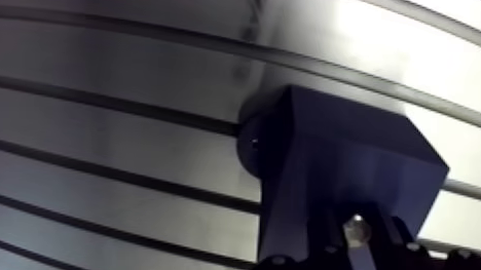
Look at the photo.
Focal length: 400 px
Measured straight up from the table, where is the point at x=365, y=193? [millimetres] Its height is 73 millimetres.
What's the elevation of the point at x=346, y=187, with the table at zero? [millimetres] It's 73 millimetres up.
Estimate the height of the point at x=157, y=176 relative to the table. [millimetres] Its height is 0 millimetres.
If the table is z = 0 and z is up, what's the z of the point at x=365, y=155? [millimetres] Its height is 72 millimetres.
